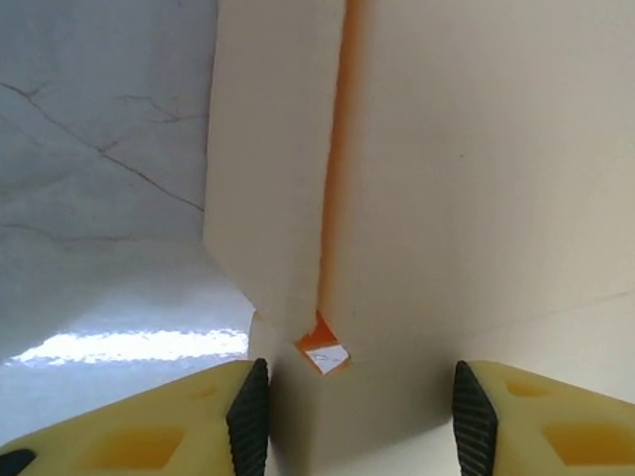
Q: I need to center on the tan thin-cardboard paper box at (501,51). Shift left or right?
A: My answer: right.
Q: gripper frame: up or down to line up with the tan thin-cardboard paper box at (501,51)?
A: For pointing at the tan thin-cardboard paper box at (501,51), the required vertical shift in the tool frame is up.
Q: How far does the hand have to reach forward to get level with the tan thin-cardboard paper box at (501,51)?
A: The tan thin-cardboard paper box at (501,51) is 0.7 inches ahead.
